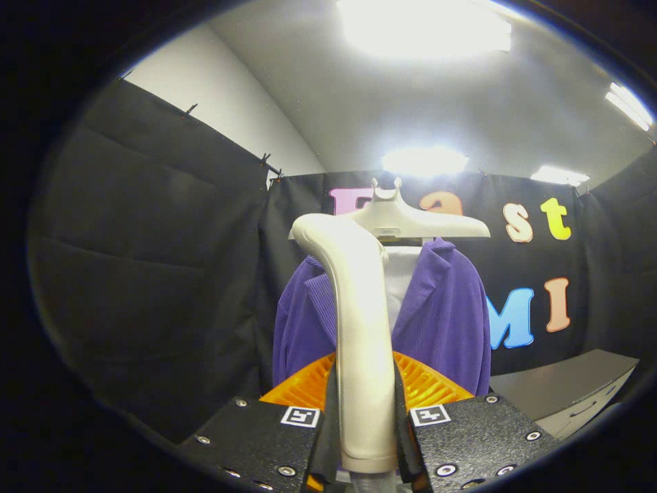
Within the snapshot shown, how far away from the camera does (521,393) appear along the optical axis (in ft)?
0.876

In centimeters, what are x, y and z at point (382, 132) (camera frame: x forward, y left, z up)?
(226.4, -57.7, 154.9)

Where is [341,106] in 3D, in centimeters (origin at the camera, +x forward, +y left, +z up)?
(190.0, -5.8, 166.9)

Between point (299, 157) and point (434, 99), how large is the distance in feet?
5.320

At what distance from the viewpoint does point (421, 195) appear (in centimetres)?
94.6

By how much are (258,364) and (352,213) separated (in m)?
0.819

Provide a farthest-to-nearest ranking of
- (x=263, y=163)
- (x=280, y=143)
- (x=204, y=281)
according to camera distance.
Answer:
(x=280, y=143), (x=263, y=163), (x=204, y=281)

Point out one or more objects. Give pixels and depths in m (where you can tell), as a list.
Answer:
- white hanger stand (398, 219)
- purple jacket (446, 322): 0.275 m
- cream garment steamer handle (361, 329): 0.110 m
- white shirt (402, 281): 0.331 m

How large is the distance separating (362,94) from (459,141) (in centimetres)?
135.7

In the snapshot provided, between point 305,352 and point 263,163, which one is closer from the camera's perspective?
point 305,352

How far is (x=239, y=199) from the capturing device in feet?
3.205

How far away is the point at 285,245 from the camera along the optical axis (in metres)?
0.968

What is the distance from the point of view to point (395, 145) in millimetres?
2488

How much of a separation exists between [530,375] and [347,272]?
28.24 inches

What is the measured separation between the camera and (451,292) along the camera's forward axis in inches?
11.56

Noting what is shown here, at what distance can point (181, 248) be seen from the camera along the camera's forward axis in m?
0.659

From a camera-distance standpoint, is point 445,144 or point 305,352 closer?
point 305,352

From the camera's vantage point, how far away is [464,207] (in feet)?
2.876
